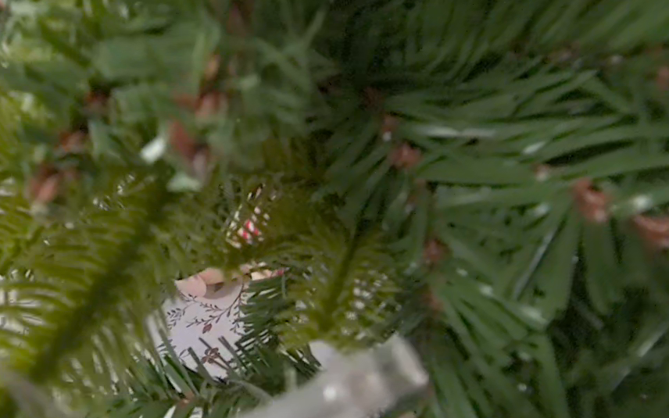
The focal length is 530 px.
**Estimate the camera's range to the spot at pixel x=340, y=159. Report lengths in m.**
The depth is 0.120 meters.

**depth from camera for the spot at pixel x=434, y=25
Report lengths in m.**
Around 0.117 meters.

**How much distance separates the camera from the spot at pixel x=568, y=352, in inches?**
3.7 inches, roughly.

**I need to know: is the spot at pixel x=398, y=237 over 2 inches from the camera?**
Yes

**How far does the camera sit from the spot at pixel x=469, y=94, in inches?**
It's roughly 4.6 inches from the lens.

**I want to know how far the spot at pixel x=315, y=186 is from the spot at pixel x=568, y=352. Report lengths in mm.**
About 55 millimeters, straight-line.

